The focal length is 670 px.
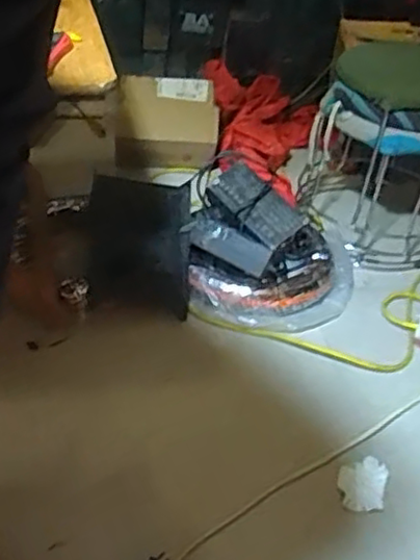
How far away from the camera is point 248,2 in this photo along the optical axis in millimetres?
1895

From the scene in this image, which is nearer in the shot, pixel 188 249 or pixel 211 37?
pixel 188 249

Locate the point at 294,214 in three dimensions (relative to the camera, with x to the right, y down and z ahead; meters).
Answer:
(0.174, -0.140, 1.426)

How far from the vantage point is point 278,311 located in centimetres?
133.1

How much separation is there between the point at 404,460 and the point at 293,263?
18.57 inches

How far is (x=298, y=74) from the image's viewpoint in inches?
73.40

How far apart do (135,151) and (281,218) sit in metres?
0.486

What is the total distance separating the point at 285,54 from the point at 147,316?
3.229 ft

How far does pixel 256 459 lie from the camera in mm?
1095

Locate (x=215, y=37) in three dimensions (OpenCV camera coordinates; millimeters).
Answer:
(15, -709, 1934)

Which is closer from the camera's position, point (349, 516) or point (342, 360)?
point (349, 516)

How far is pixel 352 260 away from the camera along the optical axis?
1483mm

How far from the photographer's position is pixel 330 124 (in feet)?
4.626

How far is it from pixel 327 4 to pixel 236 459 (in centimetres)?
128.7

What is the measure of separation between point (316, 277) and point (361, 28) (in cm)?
74.8

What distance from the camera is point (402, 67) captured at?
1497 millimetres

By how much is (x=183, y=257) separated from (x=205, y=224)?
0.083 metres

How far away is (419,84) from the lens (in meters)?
1.459

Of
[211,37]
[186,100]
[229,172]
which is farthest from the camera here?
[211,37]

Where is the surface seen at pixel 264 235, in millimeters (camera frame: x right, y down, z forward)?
(111, -95, 1414)

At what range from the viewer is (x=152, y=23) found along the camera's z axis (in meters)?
1.887

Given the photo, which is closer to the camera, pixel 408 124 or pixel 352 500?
pixel 352 500

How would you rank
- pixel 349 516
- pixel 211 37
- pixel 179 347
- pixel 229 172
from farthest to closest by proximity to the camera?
pixel 211 37 → pixel 229 172 → pixel 179 347 → pixel 349 516
